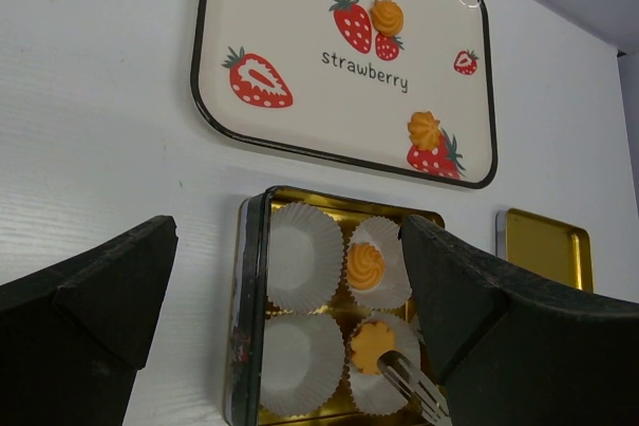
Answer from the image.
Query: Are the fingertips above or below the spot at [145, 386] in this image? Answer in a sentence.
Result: In the image, the fingertips are above the spot at [145, 386].
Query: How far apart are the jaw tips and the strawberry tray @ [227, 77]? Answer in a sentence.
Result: The straight-line distance between the gripper tips and the strawberry tray @ [227, 77] is 22 centimeters.
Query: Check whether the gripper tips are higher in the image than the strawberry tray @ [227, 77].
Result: No.
